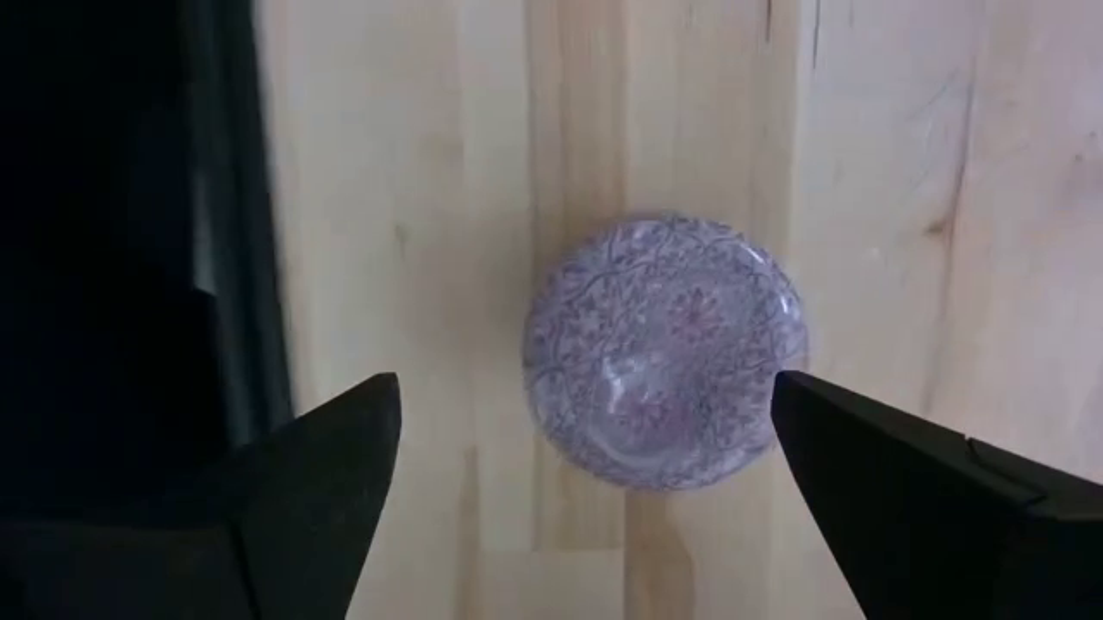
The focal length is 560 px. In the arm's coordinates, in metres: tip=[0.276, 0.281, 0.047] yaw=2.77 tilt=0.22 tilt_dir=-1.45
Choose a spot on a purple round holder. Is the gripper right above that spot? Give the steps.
Purple round holder: at (664, 350)
Spot straight below the gripper: (605, 379)
Gap right in the image ≈ 0.013 m
Gap up in the image ≈ 0.006 m
Image right, in the arm's axes = (cos(yaw), sin(yaw)) = (cos(2.77), sin(2.77)) = (-0.932, 0.363)
Image up, in the arm's axes = (-sin(yaw), cos(yaw)) = (-0.363, -0.932)
Move = gap right × image right + gap up × image up = 0.013 × (-0.932, 0.363) + 0.006 × (-0.363, -0.932) = (-0.014, -0.001) m
Goal = tip + move = (0.276, 0.281) + (-0.014, -0.001) = (0.262, 0.280) m
Distance to move = √((-0.014)² + (-0.001)²) = 0.014 m
Lined up (within 0.02 m)? 0.014 < 0.02, so yes
